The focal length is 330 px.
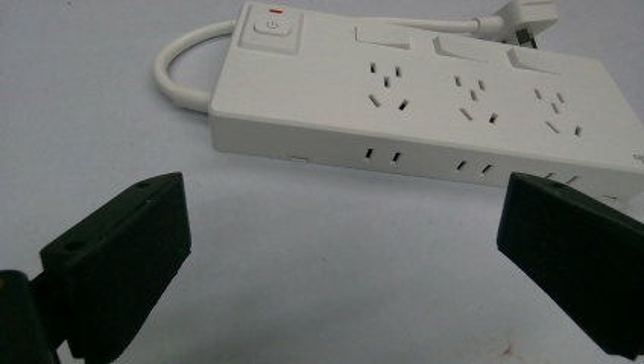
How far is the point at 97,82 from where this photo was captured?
6.49 inches

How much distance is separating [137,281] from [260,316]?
5.8 cm

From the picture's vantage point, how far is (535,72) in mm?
180

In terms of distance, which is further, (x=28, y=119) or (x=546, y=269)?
(x=28, y=119)

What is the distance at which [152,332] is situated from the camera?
0.111 m

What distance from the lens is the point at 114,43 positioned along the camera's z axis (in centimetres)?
18.1

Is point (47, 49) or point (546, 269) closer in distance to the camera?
point (546, 269)

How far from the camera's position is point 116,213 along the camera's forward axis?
7.0 cm

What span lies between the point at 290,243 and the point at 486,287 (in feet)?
0.275

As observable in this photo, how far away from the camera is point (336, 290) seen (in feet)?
0.418

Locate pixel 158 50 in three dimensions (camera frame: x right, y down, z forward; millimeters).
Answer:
(-91, -74, 183)

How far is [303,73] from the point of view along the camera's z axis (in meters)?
0.153

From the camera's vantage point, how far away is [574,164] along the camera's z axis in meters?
0.149

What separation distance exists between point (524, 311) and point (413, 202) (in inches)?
2.46

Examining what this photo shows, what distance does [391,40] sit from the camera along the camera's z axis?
0.572 feet

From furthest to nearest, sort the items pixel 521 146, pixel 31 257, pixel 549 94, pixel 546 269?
pixel 549 94 → pixel 521 146 → pixel 31 257 → pixel 546 269

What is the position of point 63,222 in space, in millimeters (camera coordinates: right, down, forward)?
(-100, 15, 126)

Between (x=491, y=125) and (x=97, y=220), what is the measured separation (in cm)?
15.5

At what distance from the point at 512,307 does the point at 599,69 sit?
156 millimetres

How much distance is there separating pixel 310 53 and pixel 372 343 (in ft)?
0.429

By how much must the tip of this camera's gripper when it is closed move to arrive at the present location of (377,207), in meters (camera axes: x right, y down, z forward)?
(0.015, 0.009, 0.038)

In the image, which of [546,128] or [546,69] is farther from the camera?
[546,69]

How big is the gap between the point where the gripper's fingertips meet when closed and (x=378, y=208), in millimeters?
42

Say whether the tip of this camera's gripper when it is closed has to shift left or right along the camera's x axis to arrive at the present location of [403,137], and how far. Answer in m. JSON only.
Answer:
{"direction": "right", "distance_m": 0.025}

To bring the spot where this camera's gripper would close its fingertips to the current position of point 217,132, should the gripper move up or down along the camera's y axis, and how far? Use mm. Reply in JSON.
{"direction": "up", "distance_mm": 23}

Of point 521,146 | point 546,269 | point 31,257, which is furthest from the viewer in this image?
point 521,146

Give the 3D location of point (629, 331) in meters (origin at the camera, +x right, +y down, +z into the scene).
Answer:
(0.060, 0.029, 0.065)
